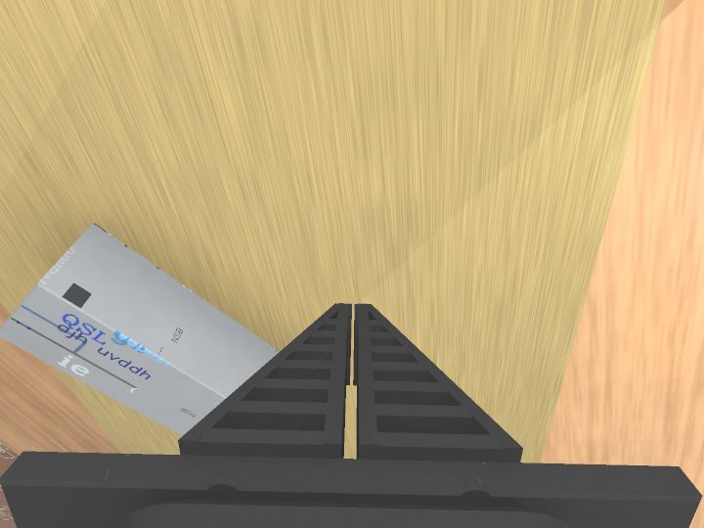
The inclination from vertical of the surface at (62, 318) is 90 deg.
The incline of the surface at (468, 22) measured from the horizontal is 0 deg.
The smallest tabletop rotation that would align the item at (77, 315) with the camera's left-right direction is 46 deg.
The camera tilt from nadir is 40 deg.
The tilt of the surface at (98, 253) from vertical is 0 deg.
